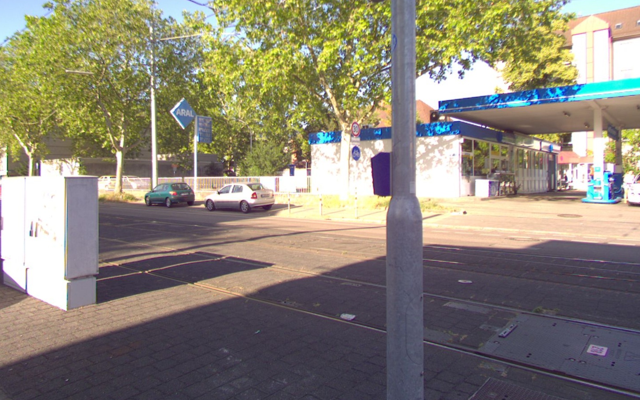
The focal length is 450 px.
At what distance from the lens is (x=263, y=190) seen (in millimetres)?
21384

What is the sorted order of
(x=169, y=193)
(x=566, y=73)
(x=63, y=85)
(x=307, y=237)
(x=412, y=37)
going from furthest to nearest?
(x=566, y=73), (x=63, y=85), (x=169, y=193), (x=307, y=237), (x=412, y=37)

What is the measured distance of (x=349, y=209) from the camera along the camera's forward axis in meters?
20.7

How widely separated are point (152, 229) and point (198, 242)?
3.25 m

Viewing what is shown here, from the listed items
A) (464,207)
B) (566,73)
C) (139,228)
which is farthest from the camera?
(566,73)

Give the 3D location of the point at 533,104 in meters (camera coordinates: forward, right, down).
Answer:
(21.08, 9.74, -4.27)

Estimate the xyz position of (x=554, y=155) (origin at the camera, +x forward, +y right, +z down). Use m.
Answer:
(42.44, 21.35, -3.99)

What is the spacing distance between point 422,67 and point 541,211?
18125 mm

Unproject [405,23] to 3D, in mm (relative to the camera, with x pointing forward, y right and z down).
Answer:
(1849, 354, -716)

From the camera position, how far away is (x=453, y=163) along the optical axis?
922 inches

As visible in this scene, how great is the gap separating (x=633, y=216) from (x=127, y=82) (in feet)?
95.9

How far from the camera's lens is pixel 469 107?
22641 mm

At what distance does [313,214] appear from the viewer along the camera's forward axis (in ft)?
64.6

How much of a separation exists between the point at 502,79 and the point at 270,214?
42836 millimetres

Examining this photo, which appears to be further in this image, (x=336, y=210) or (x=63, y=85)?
(x=63, y=85)

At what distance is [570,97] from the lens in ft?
65.8

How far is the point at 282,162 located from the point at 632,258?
27.3m

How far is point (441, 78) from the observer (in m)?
20.4

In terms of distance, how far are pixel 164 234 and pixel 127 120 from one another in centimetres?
2697

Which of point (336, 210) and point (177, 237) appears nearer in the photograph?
point (177, 237)

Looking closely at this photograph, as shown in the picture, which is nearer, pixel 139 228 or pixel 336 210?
pixel 139 228

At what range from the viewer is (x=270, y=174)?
3116cm

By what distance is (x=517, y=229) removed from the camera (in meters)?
14.2
